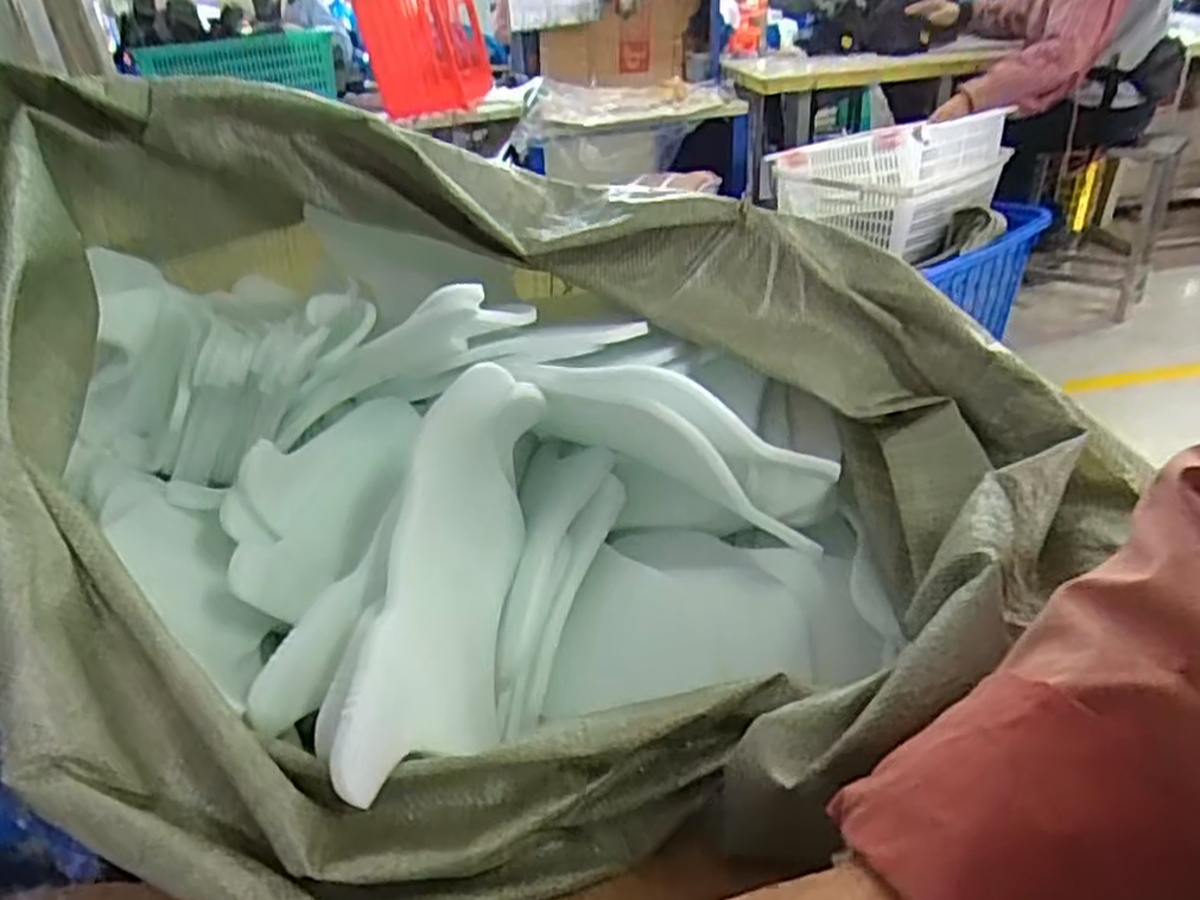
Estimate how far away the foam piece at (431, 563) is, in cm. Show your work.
Edge pixels: (492, 362), (364, 809)
Physical size ≈ 25.4 cm
Size in pixels = √((492 - 364)² + (809 - 362)²) = 465 px
Focal length ≈ 830 px
Depth = focal length · physical size / size in pixels = 830 · 25.4 / 465 = 45.3 cm
